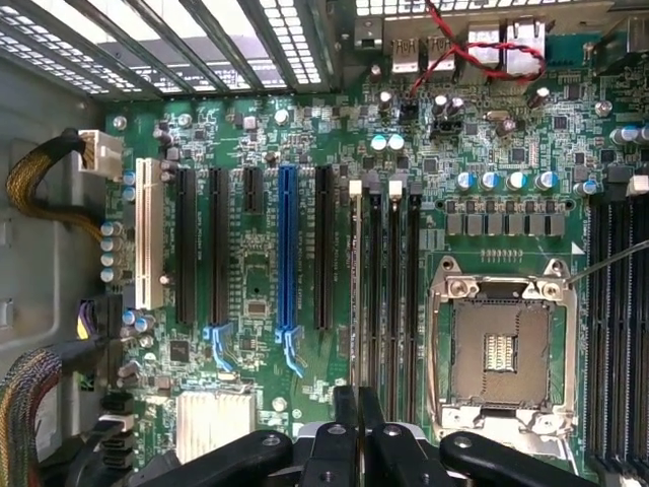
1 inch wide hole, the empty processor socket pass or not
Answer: no
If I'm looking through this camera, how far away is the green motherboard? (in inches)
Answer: 9.2 inches
